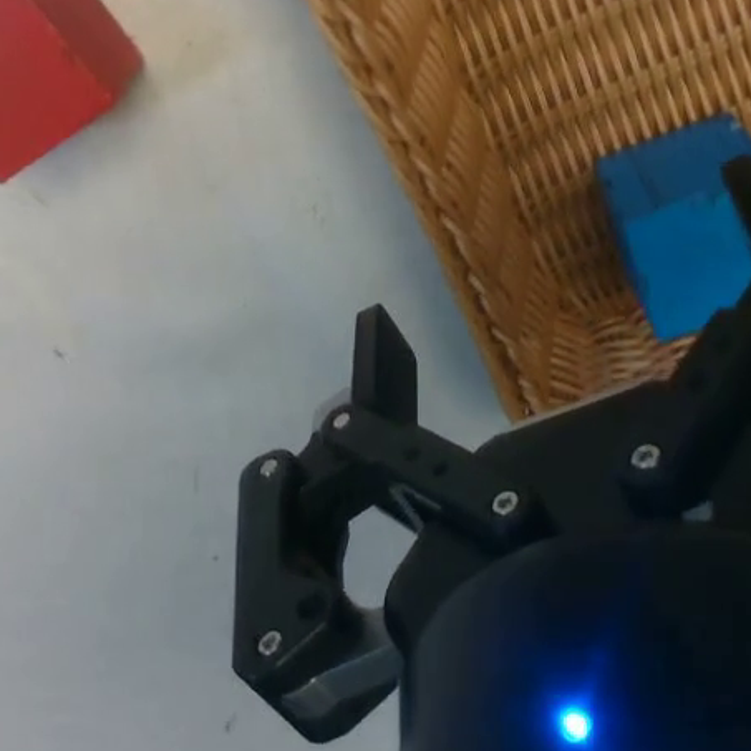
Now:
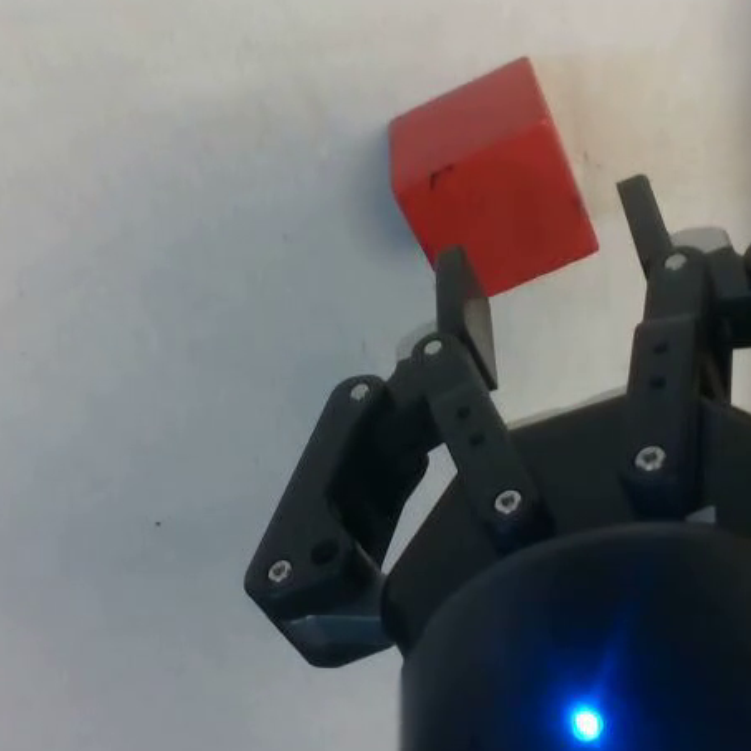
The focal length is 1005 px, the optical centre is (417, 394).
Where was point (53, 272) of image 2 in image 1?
out of view
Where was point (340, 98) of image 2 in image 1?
out of view
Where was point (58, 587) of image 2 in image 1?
out of view
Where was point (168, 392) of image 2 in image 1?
out of view
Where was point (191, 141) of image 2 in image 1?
out of view
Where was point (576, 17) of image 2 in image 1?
out of view
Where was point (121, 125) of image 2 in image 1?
out of view
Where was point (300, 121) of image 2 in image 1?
out of view
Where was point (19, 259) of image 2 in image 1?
out of view
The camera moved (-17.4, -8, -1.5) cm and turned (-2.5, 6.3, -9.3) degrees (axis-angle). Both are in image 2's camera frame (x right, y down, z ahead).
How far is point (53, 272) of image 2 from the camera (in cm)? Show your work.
Match in image 1: out of view, so can't triangulate
Estimated depth ~ 36.5 cm
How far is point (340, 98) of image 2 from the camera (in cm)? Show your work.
Match in image 1: out of view, so can't triangulate
Estimated depth ~ 32.8 cm
